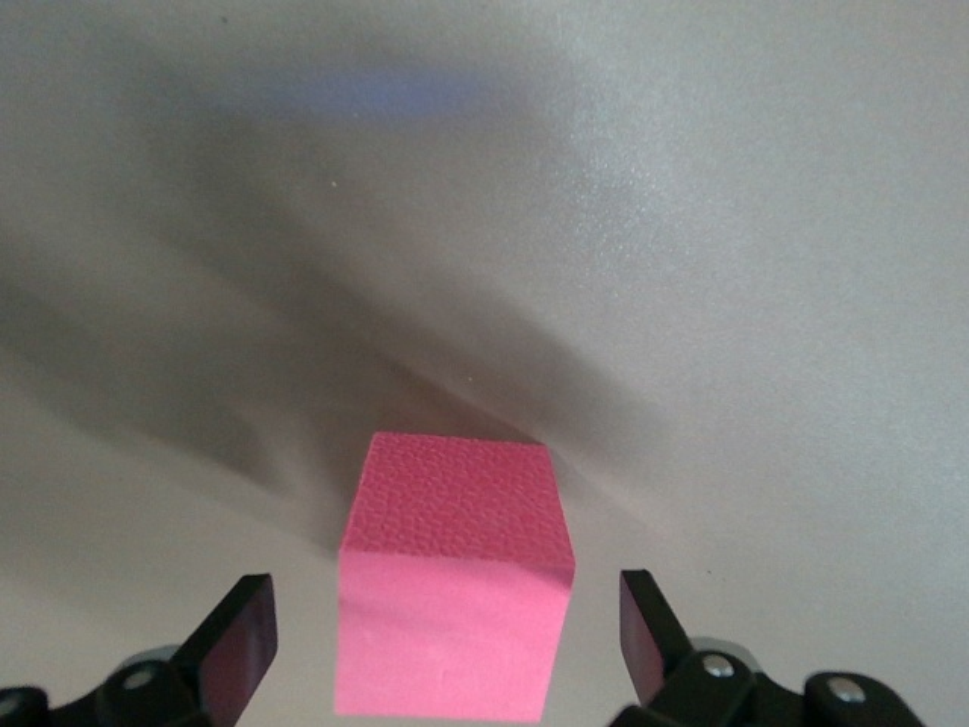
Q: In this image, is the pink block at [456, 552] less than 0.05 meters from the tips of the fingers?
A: yep
